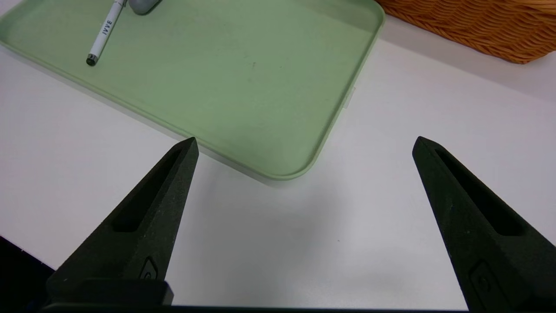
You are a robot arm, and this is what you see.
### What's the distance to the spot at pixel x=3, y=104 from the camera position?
approx. 11.1 inches

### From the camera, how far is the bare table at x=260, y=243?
approx. 9.3 inches

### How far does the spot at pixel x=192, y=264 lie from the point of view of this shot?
approx. 8.9 inches

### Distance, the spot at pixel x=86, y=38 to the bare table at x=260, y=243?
approx. 11.9 inches

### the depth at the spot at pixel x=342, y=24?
approx. 13.4 inches

